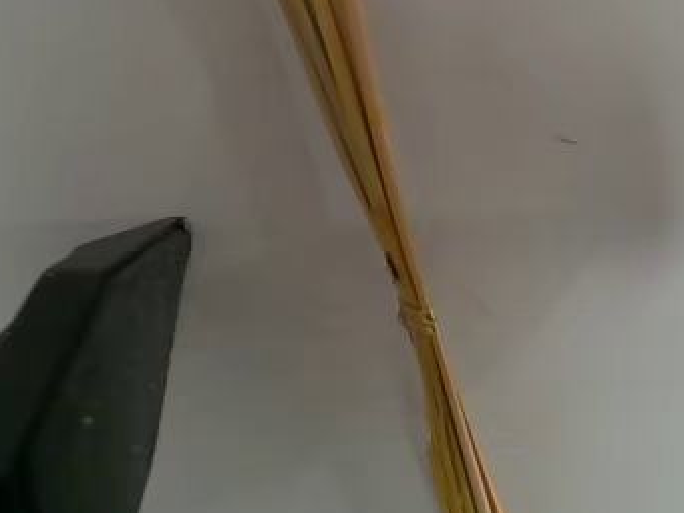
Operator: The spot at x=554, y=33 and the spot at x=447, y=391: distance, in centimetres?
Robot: 5.4 cm.
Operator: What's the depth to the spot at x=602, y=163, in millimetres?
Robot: 114 mm.
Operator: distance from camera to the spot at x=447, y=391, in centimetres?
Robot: 11.8 cm.
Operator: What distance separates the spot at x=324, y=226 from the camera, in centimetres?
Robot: 11.3 cm.
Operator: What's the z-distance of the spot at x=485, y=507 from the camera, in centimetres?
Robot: 12.4 cm.
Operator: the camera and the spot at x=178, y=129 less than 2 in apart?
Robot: No.
